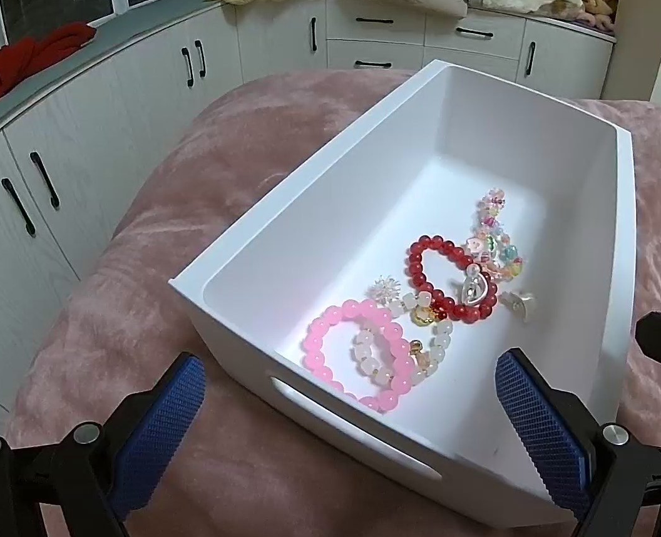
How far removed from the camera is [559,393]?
8.2 cm

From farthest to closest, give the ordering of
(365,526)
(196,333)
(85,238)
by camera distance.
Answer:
(85,238) > (196,333) > (365,526)

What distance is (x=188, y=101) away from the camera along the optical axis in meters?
1.062

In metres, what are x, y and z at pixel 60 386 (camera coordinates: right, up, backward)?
(-0.191, -0.085, -0.214)

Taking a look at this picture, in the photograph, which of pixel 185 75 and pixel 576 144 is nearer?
pixel 576 144

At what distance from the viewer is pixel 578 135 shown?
0.854 ft

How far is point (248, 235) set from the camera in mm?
173

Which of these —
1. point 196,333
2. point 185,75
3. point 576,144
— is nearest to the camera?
point 196,333

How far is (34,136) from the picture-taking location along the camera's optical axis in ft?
1.796

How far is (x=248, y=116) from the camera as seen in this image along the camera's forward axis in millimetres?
410

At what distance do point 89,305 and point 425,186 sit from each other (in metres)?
0.308

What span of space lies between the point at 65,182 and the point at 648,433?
958mm

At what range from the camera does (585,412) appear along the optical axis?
7.3 centimetres

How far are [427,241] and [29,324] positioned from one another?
77.6 cm

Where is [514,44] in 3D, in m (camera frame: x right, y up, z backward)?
(0.643, 0.784, -1.077)

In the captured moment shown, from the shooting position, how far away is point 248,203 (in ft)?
1.027

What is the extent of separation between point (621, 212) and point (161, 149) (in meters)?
1.090

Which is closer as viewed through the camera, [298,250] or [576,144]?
[298,250]

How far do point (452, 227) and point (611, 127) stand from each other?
165 mm

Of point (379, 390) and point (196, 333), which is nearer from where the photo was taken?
point (379, 390)

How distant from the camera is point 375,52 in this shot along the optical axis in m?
1.231

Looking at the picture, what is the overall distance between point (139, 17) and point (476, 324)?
56.50 inches

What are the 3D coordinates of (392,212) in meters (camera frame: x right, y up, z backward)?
(0.051, 0.046, -0.314)
